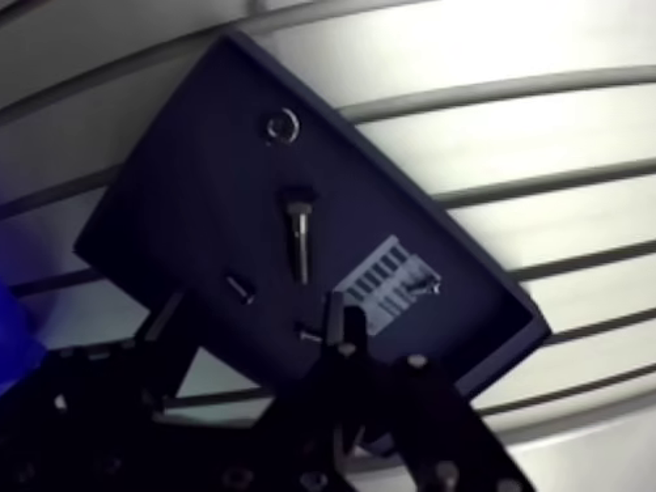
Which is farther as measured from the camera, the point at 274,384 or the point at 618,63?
the point at 274,384

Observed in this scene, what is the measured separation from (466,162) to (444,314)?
8.1cm

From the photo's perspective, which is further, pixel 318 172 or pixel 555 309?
pixel 555 309

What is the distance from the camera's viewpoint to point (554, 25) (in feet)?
0.642

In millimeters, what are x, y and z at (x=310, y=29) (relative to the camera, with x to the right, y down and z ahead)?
(-8, -94, 203)

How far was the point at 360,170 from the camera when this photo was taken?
0.226 m

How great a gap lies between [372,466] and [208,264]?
18.0 centimetres

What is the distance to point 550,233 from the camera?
243 mm

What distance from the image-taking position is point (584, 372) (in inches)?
11.22

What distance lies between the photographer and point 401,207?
23.2cm

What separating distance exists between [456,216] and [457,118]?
49mm

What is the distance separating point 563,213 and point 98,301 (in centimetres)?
26.1

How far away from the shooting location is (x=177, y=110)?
0.701ft

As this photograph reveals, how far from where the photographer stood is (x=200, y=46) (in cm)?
21.1

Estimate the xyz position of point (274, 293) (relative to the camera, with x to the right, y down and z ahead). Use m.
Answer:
(-0.027, 0.024, 0.255)

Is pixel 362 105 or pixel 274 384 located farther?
pixel 274 384

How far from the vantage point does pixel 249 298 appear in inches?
9.81

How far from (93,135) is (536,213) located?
0.225 m

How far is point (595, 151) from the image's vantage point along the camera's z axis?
22.1 cm

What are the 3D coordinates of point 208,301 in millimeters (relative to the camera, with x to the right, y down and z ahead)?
(-63, 29, 258)

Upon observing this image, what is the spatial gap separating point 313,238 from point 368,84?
0.077 metres

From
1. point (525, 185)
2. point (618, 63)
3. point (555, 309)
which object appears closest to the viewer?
point (618, 63)

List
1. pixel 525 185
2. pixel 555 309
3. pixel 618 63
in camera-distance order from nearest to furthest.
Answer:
pixel 618 63 < pixel 525 185 < pixel 555 309
